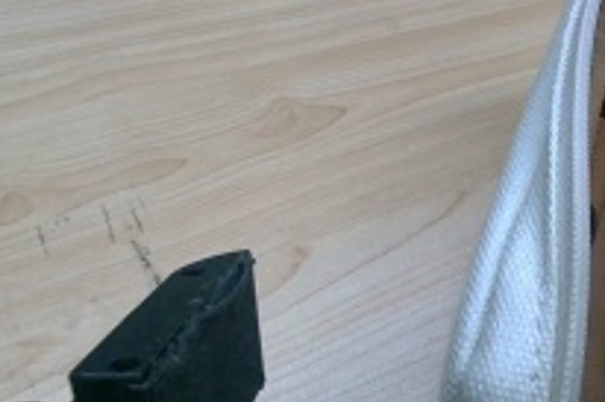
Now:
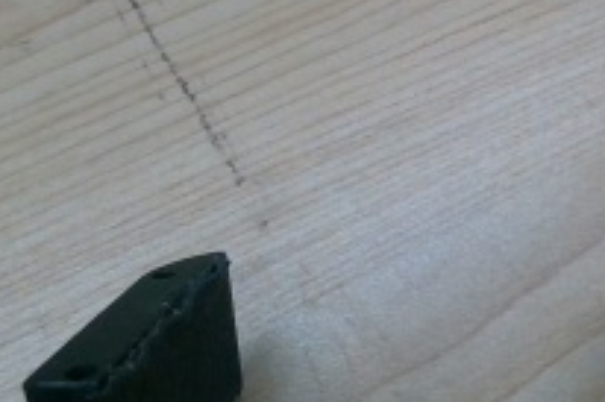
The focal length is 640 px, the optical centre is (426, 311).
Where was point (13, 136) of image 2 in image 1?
out of view
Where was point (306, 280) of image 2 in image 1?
out of view
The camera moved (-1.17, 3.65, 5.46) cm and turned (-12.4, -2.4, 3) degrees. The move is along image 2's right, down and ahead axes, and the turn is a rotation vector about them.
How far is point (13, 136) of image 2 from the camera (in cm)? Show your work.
Same point in image 1: out of view, so can't triangulate
Depth ≈ 11.8 cm
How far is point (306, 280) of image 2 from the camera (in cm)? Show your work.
Same point in image 1: out of view, so can't triangulate
Depth ≈ 11.0 cm
